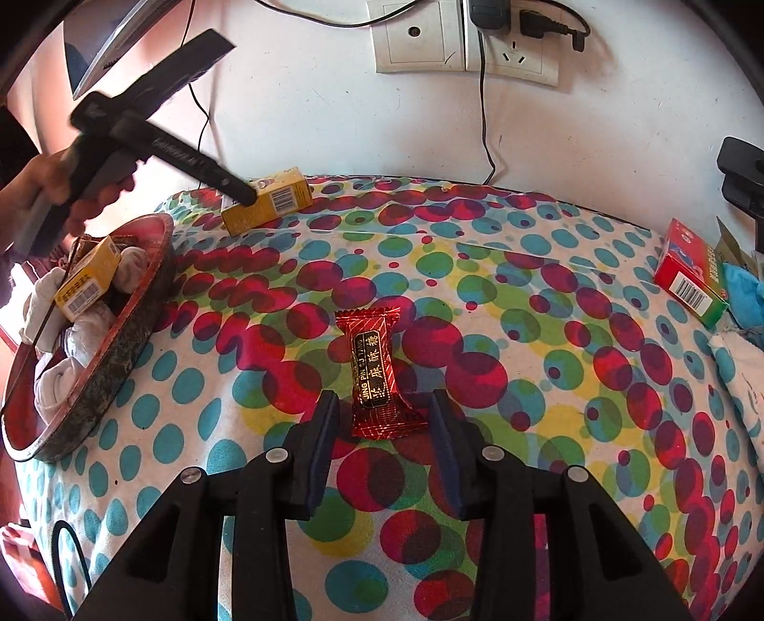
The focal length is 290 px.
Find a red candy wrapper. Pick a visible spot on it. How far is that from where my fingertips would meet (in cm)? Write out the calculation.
Where the fingertips would meet: pixel (384, 405), depth ≈ 12.9 cm
Red candy wrapper: pixel (376, 376), depth ≈ 12.2 cm
Ahead = object depth - fingertip depth = 12.2 - 12.9 = -0.7 cm
Right of the fingertips ≈ -0.3 cm
Down from the fingertips ≈ -1.5 cm
Distance = √(ahead² + right² + down²) = √((-0.7)² + (-0.3)² + (-1.5)²) = 1.7 cm
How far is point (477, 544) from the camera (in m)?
0.086
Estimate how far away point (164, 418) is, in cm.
13.3
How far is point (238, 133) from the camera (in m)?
0.298
